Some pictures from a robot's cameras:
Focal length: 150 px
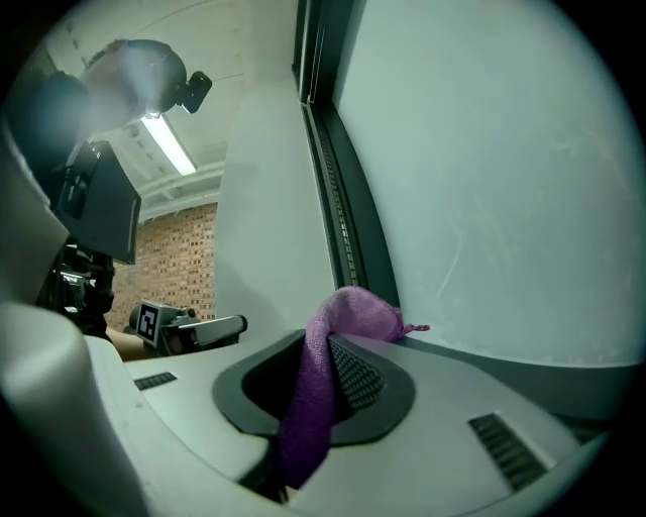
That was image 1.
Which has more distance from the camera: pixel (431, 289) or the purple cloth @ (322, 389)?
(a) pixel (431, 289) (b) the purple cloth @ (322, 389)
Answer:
a
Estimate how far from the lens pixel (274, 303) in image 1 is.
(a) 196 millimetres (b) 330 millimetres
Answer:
b
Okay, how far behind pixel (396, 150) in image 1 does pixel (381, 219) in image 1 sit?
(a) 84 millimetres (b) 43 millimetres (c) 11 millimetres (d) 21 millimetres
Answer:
a
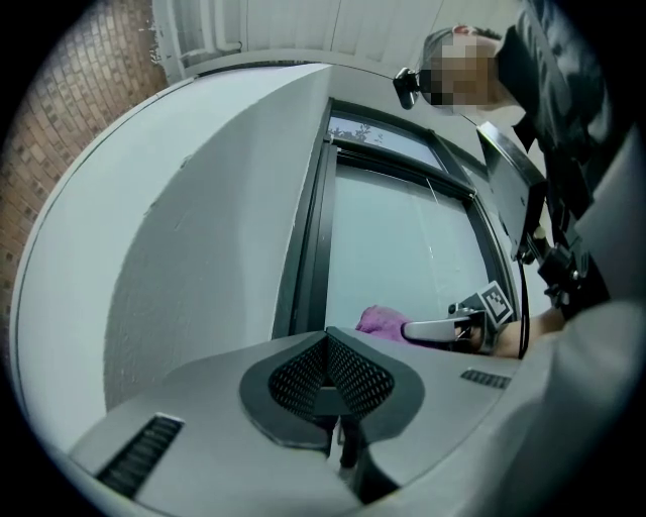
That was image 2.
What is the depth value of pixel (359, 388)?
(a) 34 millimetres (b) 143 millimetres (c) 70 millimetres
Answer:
c
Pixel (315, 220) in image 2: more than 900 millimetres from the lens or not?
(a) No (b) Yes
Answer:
a
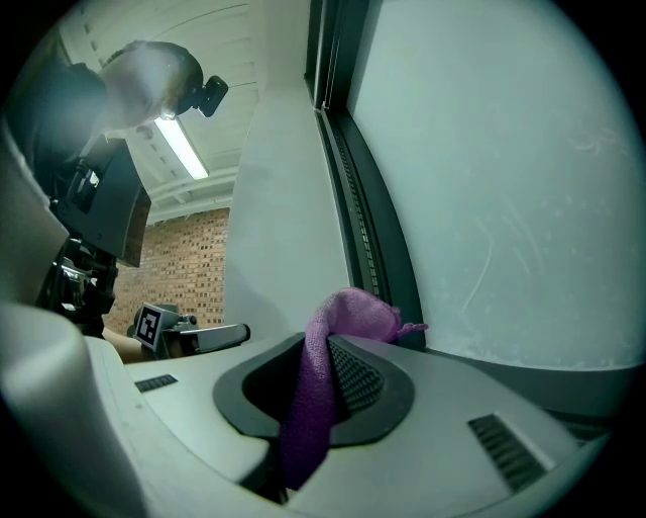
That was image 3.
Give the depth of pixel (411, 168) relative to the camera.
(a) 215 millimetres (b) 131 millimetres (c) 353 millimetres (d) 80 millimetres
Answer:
a
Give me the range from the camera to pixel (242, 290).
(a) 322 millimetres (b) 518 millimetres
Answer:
a
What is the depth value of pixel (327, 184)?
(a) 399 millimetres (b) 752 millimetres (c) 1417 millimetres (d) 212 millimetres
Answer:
a
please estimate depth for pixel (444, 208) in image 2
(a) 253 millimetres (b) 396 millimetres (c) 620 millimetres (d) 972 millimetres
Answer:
c
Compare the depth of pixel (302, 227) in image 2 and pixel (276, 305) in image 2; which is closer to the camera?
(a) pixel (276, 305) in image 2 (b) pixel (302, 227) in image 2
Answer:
a
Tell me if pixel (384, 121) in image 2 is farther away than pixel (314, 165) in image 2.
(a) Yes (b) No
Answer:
a
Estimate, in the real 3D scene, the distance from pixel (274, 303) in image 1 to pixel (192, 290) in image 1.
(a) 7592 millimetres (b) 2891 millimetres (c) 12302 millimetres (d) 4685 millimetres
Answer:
b
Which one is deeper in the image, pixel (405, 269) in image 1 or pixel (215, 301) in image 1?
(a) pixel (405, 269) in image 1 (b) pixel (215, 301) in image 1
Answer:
b
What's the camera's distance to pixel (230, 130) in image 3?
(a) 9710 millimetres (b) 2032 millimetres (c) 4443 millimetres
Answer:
b
